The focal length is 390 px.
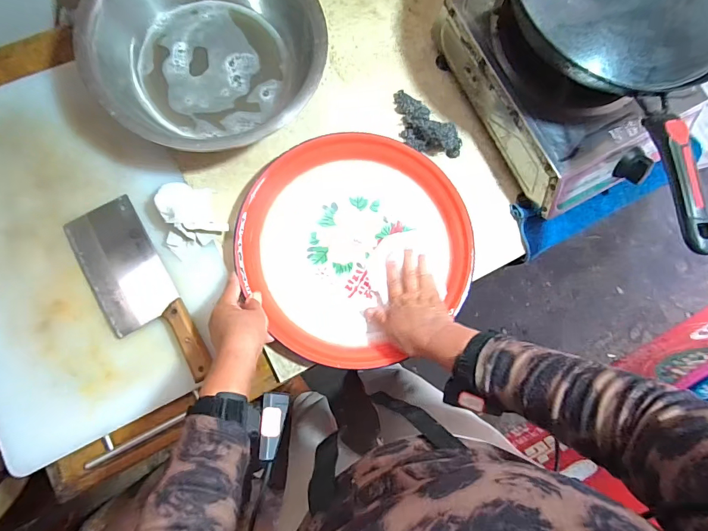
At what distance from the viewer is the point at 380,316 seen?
55.3 cm

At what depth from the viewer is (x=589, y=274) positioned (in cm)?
146.8

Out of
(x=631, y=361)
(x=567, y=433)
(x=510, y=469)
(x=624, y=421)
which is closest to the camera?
(x=510, y=469)

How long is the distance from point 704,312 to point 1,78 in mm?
2090

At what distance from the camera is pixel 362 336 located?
1.914ft

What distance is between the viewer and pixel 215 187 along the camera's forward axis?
0.604 metres

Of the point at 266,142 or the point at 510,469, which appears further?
the point at 266,142

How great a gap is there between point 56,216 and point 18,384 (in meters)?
0.237

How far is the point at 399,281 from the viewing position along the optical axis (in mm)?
576

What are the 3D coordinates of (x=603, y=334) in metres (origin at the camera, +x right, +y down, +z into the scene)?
(0.913, 0.254, 1.430)

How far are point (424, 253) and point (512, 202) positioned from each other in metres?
0.175

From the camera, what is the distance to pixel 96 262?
1.853 ft

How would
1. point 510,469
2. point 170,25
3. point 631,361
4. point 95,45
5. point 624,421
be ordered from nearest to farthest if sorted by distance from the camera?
1. point 510,469
2. point 624,421
3. point 95,45
4. point 170,25
5. point 631,361

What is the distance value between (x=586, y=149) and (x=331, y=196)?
0.373 meters

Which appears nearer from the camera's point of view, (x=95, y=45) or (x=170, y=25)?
(x=95, y=45)

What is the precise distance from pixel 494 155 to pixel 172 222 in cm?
50.9

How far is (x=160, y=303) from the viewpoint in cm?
56.1

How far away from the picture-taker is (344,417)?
119.3 centimetres

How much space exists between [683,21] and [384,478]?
61.6 cm

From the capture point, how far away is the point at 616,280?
1.464 meters

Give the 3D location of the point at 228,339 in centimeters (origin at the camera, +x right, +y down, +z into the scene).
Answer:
(-14.4, 8.5, 45.2)

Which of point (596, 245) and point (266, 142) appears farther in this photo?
point (596, 245)

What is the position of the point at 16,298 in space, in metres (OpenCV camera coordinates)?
(-0.471, 0.046, 0.546)
